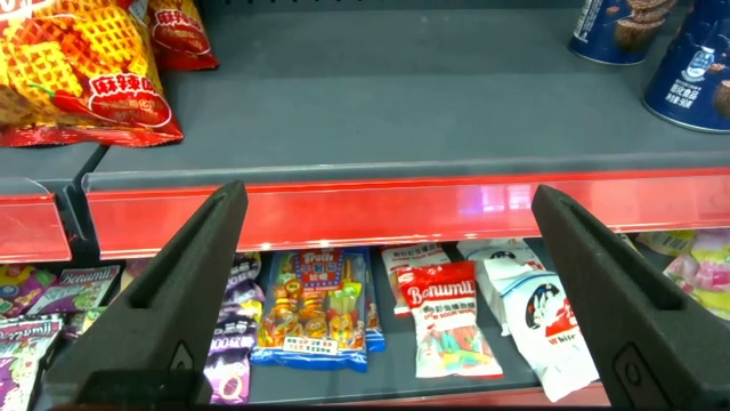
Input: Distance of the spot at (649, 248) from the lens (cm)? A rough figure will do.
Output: 65 cm
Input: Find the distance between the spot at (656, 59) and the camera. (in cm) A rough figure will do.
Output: 32 cm
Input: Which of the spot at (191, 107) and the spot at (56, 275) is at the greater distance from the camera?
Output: the spot at (56, 275)
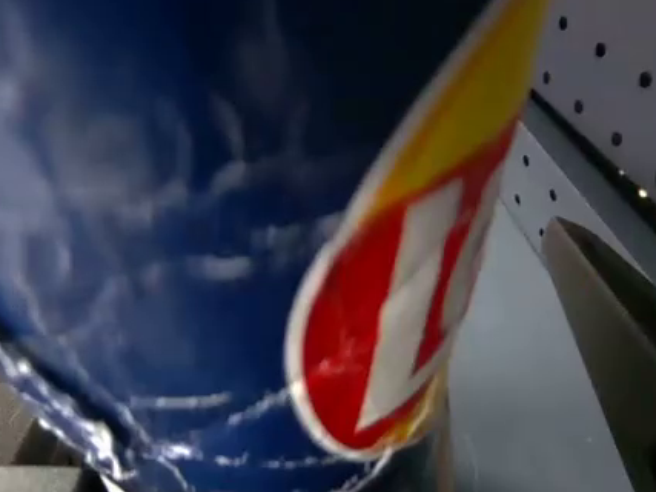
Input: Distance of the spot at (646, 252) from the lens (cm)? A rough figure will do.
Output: 20 cm
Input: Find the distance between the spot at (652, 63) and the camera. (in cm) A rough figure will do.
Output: 19 cm
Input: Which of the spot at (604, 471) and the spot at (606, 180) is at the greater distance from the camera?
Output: the spot at (606, 180)
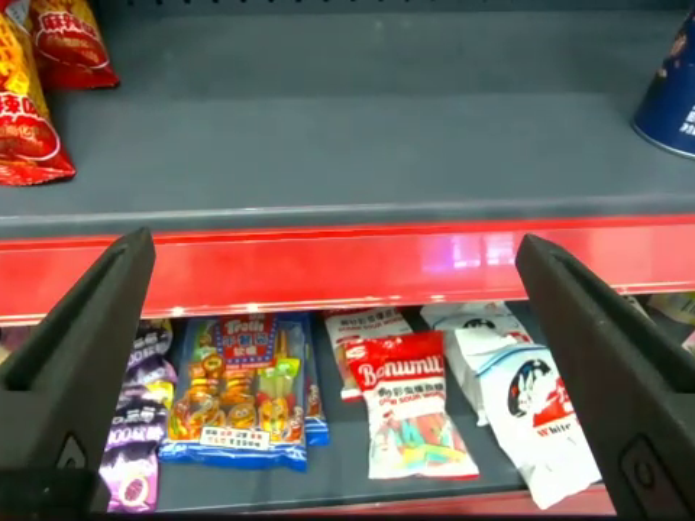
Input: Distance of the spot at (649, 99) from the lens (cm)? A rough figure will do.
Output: 28 cm
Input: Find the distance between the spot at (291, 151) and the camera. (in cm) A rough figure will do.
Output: 24 cm
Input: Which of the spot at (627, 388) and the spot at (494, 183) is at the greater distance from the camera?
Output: the spot at (494, 183)
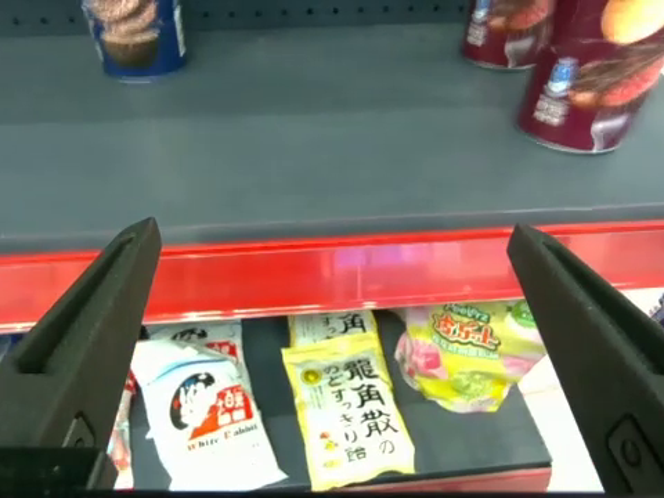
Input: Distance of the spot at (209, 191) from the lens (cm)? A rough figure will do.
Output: 23 cm
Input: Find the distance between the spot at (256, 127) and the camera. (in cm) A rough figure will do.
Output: 28 cm
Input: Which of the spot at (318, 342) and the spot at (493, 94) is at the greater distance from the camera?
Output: the spot at (318, 342)
